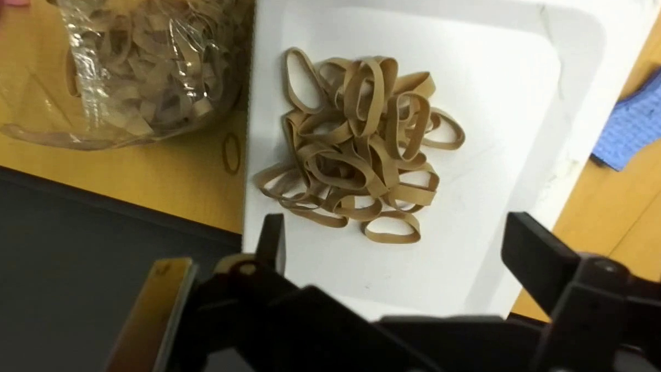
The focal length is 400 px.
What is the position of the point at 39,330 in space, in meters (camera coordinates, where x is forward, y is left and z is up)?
(0.479, 0.349, -0.174)

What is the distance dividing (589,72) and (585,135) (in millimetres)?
47

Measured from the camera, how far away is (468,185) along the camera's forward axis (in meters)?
0.341

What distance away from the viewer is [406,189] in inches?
13.01

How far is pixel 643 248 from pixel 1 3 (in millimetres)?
833

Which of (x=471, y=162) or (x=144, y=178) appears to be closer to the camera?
(x=471, y=162)

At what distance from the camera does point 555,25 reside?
27.4 cm

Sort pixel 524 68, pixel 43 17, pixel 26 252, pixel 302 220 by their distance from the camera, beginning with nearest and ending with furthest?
pixel 524 68
pixel 302 220
pixel 43 17
pixel 26 252

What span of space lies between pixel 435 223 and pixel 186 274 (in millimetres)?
286

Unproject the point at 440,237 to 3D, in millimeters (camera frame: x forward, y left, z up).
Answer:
(368, -99, -47)

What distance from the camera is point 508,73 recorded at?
29.5 cm

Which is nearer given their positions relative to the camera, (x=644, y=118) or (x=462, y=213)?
(x=462, y=213)

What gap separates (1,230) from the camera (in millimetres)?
561

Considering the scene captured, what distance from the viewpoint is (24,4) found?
0.473 m

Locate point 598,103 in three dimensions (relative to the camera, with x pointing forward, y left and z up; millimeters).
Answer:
(295, -193, 60)

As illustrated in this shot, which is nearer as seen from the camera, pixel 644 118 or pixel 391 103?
pixel 391 103

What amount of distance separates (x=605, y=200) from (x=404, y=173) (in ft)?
1.008

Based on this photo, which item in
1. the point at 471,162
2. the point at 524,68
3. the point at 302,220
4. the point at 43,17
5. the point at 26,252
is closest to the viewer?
the point at 524,68

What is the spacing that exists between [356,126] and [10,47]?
0.486 metres

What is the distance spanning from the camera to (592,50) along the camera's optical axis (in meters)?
0.279

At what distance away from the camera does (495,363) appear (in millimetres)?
80

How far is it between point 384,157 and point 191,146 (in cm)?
32.4

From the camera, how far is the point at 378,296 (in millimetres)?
414
